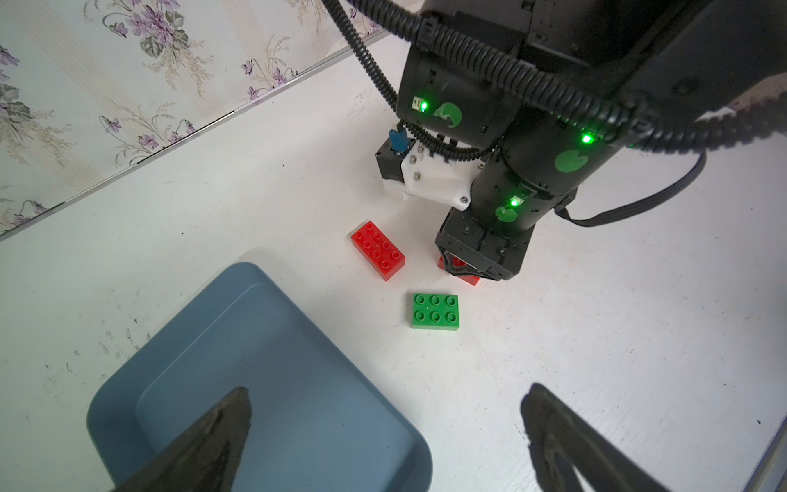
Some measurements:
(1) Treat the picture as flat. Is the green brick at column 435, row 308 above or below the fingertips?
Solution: In the picture, the green brick at column 435, row 308 is above the fingertips.
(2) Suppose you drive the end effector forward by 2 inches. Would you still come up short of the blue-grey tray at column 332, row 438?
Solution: yes
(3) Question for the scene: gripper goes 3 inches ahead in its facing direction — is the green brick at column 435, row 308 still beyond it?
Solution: yes
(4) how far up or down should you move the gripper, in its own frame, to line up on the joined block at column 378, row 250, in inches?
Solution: The up/down offset of the joined block at column 378, row 250 from the tool axis, in the gripper's own frame, is 2.6 inches down.
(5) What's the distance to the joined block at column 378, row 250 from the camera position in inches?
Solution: That's 12.8 inches.
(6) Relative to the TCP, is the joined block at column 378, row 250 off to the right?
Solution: no
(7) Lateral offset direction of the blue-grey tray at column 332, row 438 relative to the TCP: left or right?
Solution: The blue-grey tray at column 332, row 438? left.
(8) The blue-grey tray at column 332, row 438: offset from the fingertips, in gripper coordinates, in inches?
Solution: Shift 2.1 inches left, 7.2 inches down and 3.6 inches forward.
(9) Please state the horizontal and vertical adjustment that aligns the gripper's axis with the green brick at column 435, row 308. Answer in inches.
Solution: The alignment correction needed for the green brick at column 435, row 308 in the tool frame is 1.9 inches right and 4.0 inches down.
